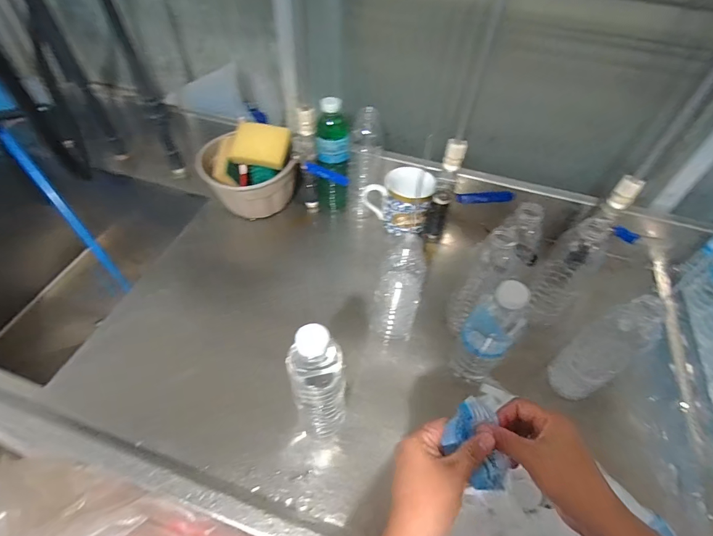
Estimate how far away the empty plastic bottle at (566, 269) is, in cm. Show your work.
Edge pixels: (602, 216), (533, 323)
True size ≈ 18.4 cm
Size in pixels = √((602 − 533)² + (323 − 216)²) = 127 px
Focal length ≈ 380 px
Depth = focal length × true size / size in pixels = 380 × 18.4 / 127 = 55.1 cm
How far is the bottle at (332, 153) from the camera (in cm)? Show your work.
Edge pixels: (332, 96), (332, 210)
True size ≈ 21.1 cm
Size in pixels = 210 − 96 = 114 px
Depth = focal length × true size / size in pixels = 380 × 21.1 / 114 = 70.3 cm
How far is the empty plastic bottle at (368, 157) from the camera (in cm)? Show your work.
Edge pixels: (370, 105), (359, 222)
True size ≈ 21.7 cm
Size in pixels = √((370 − 359)² + (222 − 105)²) = 118 px
Depth = focal length × true size / size in pixels = 380 × 21.7 / 118 = 69.9 cm
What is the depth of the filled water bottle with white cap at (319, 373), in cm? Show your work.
Edge pixels: (305, 324), (332, 434)
True size ≈ 13.2 cm
Size in pixels = √((332 − 305)² + (434 − 324)²) = 113 px
Depth = focal length × true size / size in pixels = 380 × 13.2 / 113 = 44.4 cm
